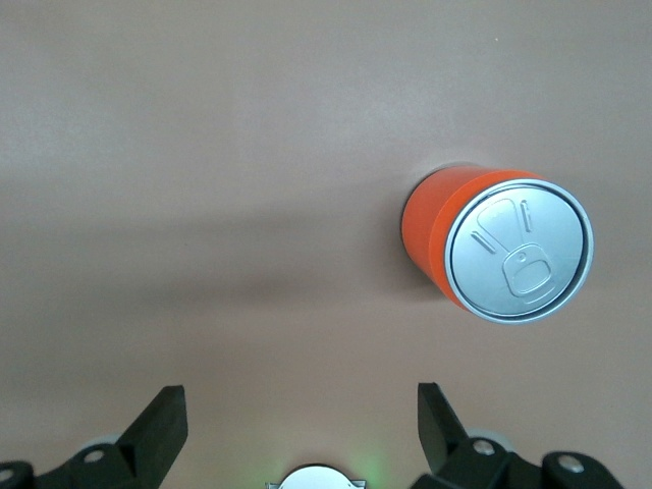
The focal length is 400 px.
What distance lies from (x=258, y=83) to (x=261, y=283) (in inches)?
12.22

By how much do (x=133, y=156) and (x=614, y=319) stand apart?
83.1cm

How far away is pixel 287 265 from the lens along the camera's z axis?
0.642 metres

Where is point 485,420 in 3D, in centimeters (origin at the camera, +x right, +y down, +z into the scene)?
(28.4, 31.6, 70.9)

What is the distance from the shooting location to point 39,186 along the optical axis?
2.006 ft

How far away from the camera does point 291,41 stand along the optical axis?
0.565 metres

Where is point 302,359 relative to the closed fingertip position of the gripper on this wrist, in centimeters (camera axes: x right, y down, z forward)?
(-3.5, 13.5, 51.7)

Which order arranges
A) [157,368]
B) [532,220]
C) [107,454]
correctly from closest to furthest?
[107,454] < [532,220] < [157,368]

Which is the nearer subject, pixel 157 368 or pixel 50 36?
pixel 50 36

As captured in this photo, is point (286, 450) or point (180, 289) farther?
point (286, 450)

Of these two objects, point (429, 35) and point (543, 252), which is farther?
point (429, 35)

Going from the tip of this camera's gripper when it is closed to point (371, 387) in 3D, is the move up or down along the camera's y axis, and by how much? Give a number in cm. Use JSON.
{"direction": "down", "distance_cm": 19.0}

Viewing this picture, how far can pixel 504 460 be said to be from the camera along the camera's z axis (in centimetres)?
10.1

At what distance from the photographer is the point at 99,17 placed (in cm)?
55.8

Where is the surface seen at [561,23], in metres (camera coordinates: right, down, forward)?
(0.335, -0.319, 0.561)

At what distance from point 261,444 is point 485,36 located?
0.770 metres

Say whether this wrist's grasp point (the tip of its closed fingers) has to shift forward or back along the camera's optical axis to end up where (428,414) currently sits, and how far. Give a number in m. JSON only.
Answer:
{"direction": "back", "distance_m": 0.031}

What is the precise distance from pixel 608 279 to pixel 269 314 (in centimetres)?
56.7

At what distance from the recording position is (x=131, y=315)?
0.662 meters

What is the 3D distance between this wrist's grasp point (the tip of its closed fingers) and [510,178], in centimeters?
35.1

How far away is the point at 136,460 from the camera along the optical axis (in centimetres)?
11.8

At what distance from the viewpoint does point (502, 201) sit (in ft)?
1.363

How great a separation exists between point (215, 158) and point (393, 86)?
0.289 metres

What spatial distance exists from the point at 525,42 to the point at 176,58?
19.95 inches

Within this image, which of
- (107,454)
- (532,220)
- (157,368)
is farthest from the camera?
(157,368)

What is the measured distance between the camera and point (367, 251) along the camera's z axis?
63.7 centimetres

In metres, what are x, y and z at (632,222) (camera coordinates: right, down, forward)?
(0.487, -0.038, 0.626)
